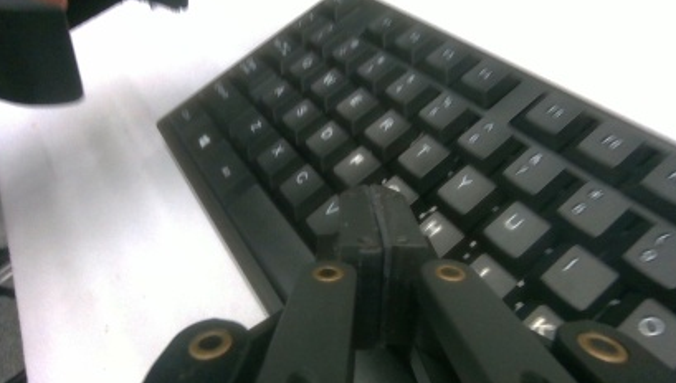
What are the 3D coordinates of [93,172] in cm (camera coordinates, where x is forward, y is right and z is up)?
(19.5, -13.4, 1.0)

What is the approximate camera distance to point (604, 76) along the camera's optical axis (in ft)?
0.489

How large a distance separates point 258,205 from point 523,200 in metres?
0.090

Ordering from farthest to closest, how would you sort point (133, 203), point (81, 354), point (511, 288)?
point (133, 203)
point (81, 354)
point (511, 288)

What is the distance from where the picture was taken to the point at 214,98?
0.173 meters

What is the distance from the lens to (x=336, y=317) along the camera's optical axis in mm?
56

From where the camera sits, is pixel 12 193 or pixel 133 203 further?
pixel 12 193

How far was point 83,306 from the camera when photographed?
0.153 m

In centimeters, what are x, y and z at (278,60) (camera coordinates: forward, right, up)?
(17.4, -2.9, 6.4)

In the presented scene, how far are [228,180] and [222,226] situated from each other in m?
0.019

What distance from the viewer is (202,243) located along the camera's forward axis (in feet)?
0.507

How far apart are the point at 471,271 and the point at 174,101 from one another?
19.9 centimetres

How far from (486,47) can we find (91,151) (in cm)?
22.2

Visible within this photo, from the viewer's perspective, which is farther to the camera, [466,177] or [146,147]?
[146,147]

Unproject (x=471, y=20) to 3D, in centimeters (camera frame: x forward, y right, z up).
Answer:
(18.6, 7.0, 8.9)

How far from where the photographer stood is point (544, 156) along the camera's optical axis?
113 mm

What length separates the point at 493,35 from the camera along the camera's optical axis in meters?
0.177

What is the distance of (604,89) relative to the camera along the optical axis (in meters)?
0.146

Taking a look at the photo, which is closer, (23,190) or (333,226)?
(333,226)

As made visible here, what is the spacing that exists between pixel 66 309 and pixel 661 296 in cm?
20.9

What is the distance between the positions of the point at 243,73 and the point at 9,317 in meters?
1.171

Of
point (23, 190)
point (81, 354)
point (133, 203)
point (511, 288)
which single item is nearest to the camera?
point (511, 288)

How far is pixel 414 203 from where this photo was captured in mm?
117
